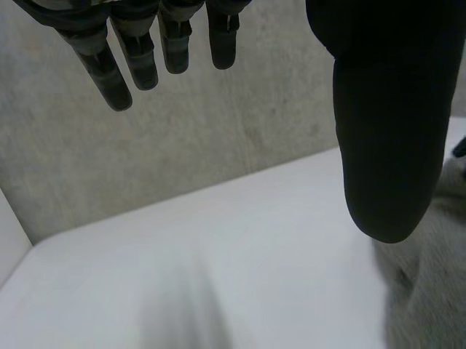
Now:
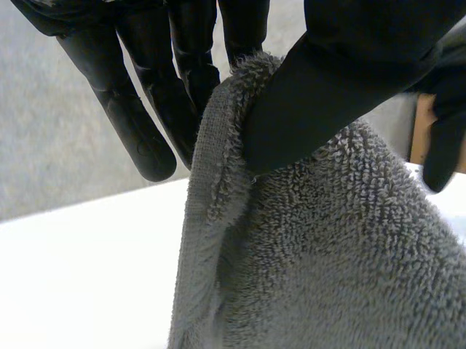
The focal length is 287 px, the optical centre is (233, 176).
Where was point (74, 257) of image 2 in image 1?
[199, 243]
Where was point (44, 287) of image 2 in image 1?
[181, 269]
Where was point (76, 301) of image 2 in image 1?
[211, 284]
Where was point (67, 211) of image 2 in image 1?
[182, 200]
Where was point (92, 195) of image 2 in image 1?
[201, 185]
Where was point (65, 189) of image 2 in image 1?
[179, 180]
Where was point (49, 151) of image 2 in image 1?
[165, 147]
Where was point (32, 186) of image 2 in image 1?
[153, 179]
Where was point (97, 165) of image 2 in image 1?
[204, 156]
